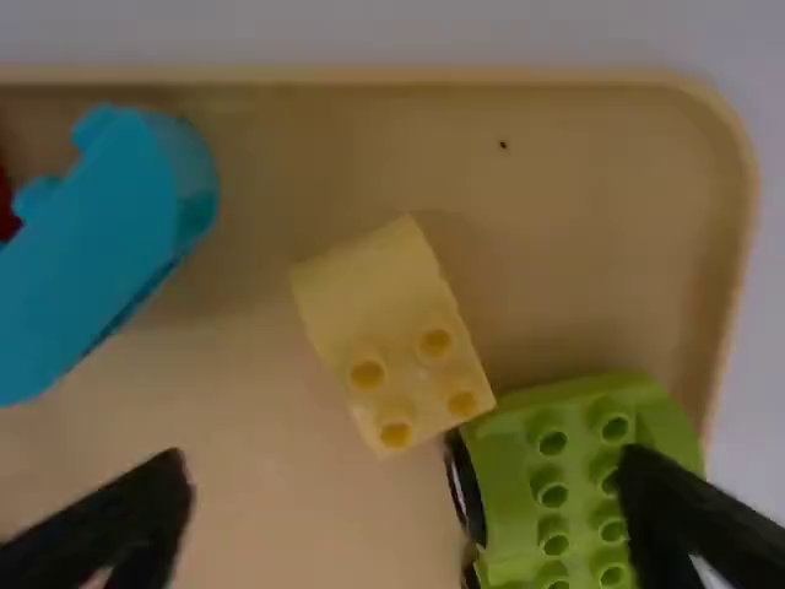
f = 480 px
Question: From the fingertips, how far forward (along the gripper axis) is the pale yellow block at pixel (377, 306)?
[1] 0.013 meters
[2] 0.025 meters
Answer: [2]

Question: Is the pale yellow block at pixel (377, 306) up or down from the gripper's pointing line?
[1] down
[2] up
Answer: [2]

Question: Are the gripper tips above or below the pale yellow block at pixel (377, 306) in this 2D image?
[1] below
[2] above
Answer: [1]

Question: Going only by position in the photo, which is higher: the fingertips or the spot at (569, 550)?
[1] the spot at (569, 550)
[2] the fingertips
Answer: [2]

